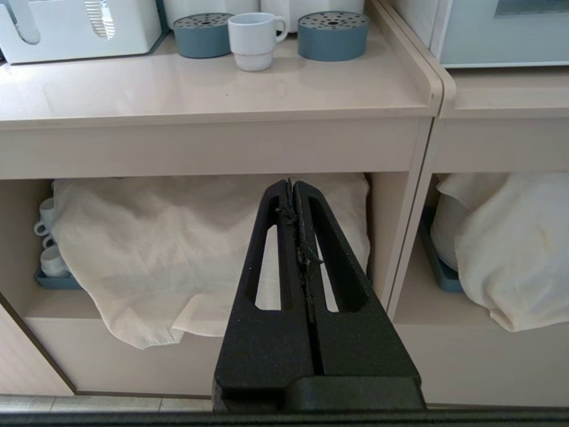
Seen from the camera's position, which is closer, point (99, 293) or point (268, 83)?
point (268, 83)

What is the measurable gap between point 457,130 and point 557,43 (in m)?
0.19

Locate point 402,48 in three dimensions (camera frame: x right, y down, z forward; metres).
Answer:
(0.183, -0.259, 0.615)

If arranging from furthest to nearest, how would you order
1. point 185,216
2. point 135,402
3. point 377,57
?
point 135,402 > point 185,216 > point 377,57

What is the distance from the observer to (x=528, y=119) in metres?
0.52

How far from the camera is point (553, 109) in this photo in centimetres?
50.4

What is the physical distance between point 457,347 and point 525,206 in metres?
0.34

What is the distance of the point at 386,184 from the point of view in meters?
0.72

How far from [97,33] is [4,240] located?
0.49m

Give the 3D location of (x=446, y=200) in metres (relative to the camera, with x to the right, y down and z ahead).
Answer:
(0.347, -0.029, 0.855)

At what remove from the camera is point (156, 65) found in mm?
666

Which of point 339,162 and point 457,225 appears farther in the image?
point 457,225

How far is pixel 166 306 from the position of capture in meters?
0.86

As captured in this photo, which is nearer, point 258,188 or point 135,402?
point 258,188

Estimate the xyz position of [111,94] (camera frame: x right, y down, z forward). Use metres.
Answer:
(-0.267, -0.182, 0.572)

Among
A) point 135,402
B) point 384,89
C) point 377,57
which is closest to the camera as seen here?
point 384,89

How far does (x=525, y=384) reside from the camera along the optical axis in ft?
3.23

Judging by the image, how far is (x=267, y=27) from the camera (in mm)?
584

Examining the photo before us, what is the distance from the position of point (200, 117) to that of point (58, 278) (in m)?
0.64

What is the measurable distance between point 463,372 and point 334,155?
71.2 cm

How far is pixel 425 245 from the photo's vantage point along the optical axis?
986mm

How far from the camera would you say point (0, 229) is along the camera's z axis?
793 millimetres

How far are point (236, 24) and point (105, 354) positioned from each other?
0.83 metres
